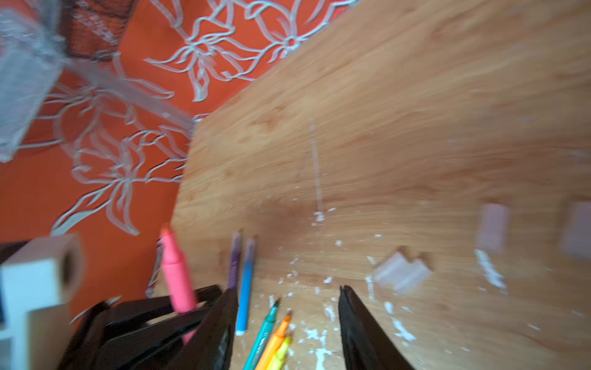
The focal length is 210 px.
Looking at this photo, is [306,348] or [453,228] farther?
[306,348]

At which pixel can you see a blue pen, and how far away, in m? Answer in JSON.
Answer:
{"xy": [245, 288], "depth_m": 0.337}

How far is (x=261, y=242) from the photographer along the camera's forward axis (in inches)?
14.18

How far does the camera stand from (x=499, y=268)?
167 mm

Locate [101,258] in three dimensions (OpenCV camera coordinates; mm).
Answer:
(-508, 202, 562)

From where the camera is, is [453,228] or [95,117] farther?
[95,117]

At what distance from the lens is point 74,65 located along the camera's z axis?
1.902ft

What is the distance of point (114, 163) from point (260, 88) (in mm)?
489

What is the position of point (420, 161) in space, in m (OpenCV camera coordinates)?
(0.146, -0.019, 0.230)

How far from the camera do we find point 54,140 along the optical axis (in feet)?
1.750

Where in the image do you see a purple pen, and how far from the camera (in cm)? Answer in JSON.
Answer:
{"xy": [235, 266], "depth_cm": 37.5}

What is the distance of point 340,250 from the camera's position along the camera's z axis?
26.1 cm

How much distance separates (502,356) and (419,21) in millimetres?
349

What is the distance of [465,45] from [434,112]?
0.079 metres

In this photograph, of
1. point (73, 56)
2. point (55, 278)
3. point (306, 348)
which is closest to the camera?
point (55, 278)

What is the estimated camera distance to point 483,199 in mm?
186

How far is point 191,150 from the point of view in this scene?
0.733 metres

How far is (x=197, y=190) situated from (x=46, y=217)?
343 mm

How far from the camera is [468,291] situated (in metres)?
0.175
